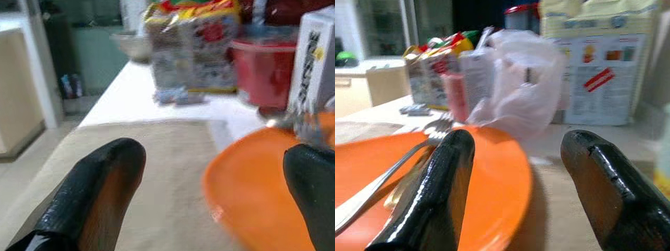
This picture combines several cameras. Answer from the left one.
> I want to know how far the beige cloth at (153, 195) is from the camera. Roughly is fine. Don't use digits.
twenty-three centimetres
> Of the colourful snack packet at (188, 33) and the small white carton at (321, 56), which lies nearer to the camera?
the small white carton
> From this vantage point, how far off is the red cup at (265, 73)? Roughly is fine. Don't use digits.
thirty-five centimetres
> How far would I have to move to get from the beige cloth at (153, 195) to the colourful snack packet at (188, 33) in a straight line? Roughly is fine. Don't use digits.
twenty-seven centimetres
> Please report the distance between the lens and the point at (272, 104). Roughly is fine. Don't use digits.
thirty-seven centimetres
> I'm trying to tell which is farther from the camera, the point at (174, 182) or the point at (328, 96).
the point at (328, 96)
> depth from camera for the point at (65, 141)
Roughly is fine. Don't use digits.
thirty-four centimetres
